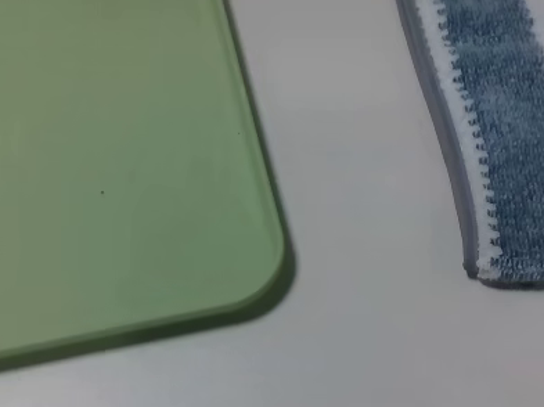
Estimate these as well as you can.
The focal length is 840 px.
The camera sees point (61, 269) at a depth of 0.392 metres.
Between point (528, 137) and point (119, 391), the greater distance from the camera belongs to point (528, 137).
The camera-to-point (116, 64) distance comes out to 0.466 metres.
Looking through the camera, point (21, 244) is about 0.401 metres away.
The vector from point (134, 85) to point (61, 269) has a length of 0.117 metres.
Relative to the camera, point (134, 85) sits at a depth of 0.457 metres.
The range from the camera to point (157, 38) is 0.477 metres.
